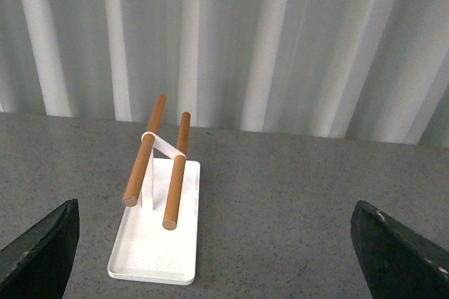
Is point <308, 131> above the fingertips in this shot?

Yes.

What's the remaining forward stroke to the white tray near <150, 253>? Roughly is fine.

22 cm.

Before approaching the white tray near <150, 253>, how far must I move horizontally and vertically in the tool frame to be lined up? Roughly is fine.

5 cm left; 26 cm down.

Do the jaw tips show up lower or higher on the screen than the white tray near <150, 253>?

Higher.

